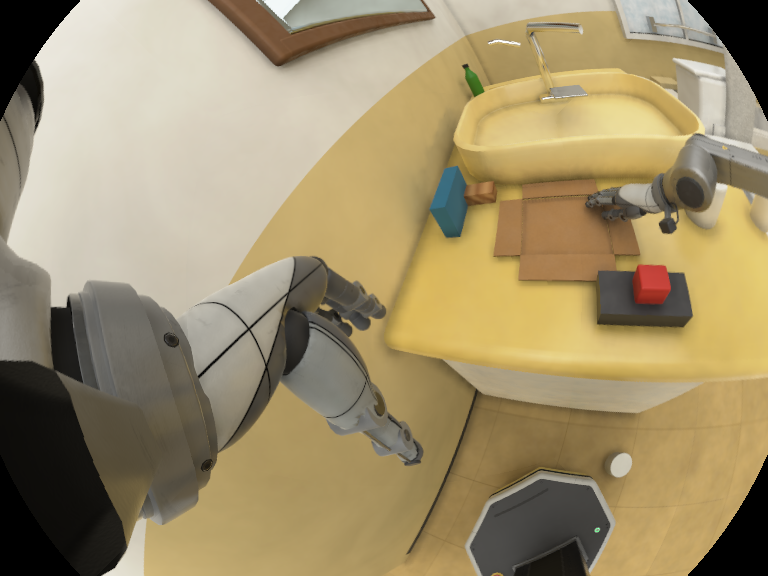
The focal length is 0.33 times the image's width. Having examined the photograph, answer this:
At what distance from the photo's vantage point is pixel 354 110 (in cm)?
46.5

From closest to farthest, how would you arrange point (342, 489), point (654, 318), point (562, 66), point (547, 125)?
point (654, 318), point (342, 489), point (547, 125), point (562, 66)

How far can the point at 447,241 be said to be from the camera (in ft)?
1.989

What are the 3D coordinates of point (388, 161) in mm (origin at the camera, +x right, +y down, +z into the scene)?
(11, -307, 560)

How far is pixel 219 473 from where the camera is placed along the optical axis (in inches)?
10.24

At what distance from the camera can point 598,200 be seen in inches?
13.92

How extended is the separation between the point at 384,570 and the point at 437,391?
0.938 m

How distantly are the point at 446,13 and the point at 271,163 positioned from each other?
2.135 meters

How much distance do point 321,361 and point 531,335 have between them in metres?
0.401

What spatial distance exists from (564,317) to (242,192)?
0.548 metres

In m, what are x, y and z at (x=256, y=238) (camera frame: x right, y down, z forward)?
(-0.187, -0.073, 0.333)

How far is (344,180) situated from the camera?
45.9 centimetres

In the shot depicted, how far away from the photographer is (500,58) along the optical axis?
139.5 centimetres

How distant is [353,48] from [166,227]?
618 mm

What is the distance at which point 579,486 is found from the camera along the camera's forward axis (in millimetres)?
475

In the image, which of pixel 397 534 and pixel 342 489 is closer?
pixel 342 489

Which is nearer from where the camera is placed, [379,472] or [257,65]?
[257,65]

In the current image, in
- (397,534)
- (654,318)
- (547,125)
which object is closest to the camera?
(654,318)

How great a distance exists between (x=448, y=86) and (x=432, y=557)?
225.1 centimetres

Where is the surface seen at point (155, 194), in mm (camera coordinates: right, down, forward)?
(-289, -118, 210)

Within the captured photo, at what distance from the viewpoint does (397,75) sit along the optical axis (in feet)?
1.917

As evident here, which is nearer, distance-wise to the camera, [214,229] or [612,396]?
[214,229]

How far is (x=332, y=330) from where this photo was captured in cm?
9.1
